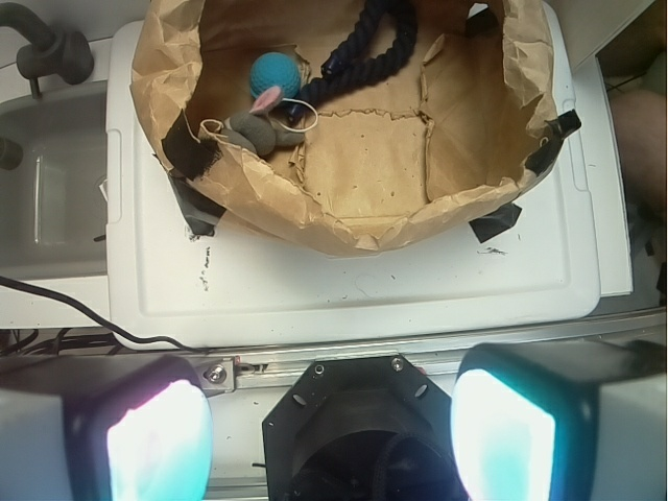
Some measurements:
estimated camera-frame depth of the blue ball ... 25.3cm.
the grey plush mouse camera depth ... 25.2cm.
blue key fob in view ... N.
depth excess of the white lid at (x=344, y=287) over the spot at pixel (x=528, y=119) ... 8.7cm.
